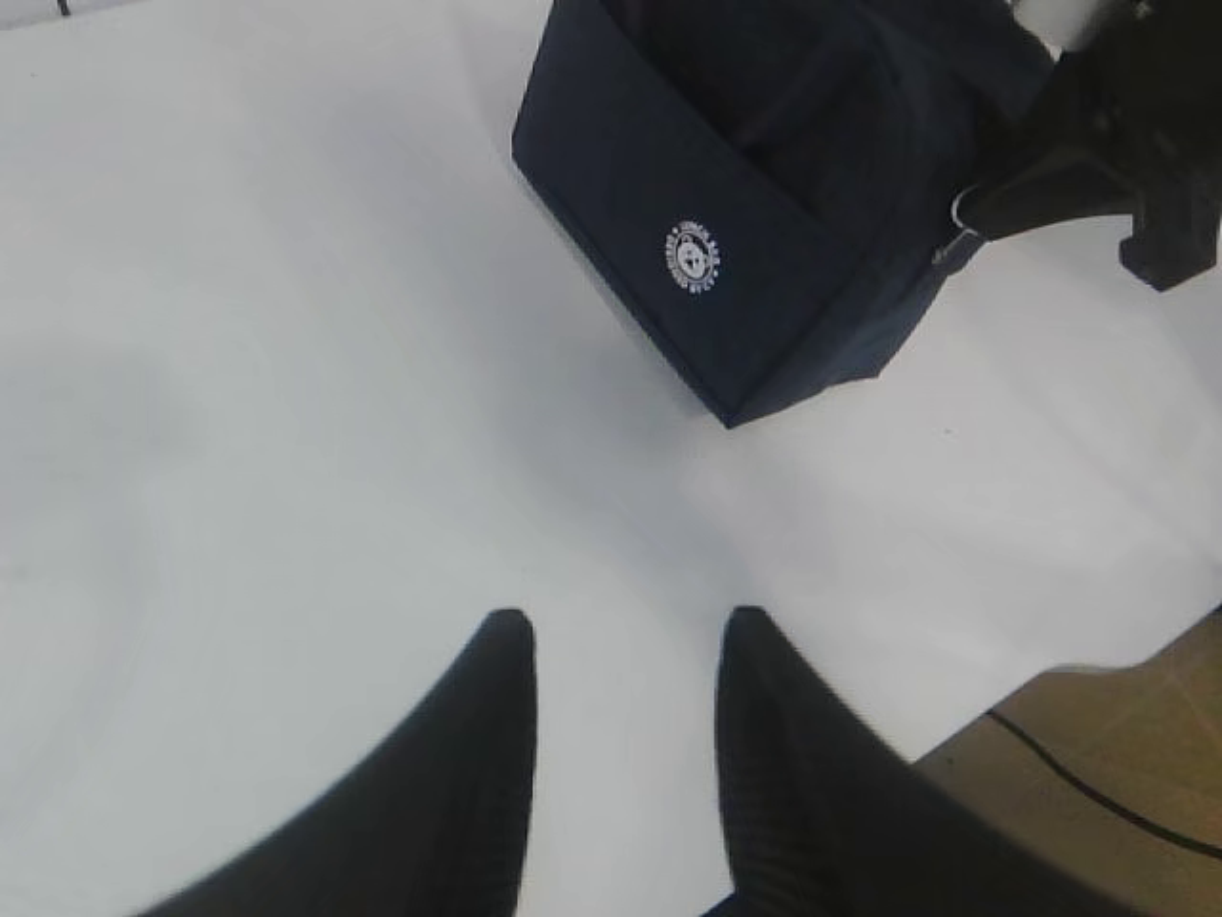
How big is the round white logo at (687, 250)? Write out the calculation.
Physical size ≈ 3.3 cm
Edges: (674, 228), (710, 287)
Size in the image = √((710 − 674)² + (287 − 228)²) = 69 px
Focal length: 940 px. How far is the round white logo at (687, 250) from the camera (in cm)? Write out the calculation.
Depth = focal length × physical size / size in the image = 940 × 3.3 / 69 = 45.0 cm
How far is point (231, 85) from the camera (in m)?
0.56
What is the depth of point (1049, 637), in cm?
50.0
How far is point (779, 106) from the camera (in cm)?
36.7
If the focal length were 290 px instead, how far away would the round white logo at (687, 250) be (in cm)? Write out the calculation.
Depth = focal length × physical size / size in the image = 290 × 3.3 / 69 = 13.9 cm
